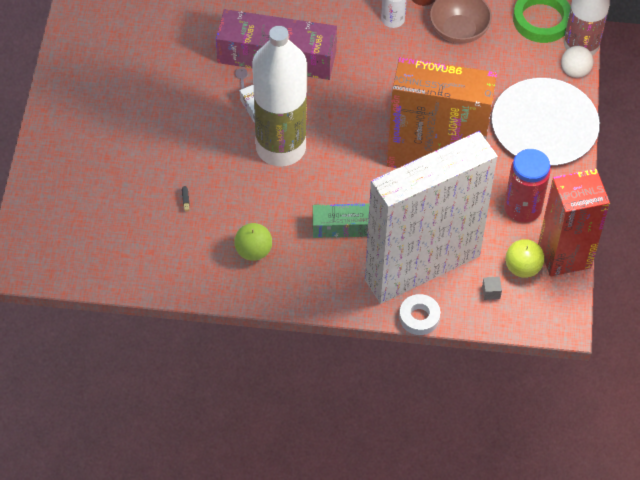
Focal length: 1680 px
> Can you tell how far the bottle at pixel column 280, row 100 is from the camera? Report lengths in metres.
2.76 m
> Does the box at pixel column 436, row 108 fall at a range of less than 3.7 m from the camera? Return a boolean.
True
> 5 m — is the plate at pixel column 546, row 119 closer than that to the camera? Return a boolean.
True
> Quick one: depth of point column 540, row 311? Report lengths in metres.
2.77 m
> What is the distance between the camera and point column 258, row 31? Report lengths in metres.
2.98 m
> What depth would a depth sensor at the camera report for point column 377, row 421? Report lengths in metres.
3.68 m
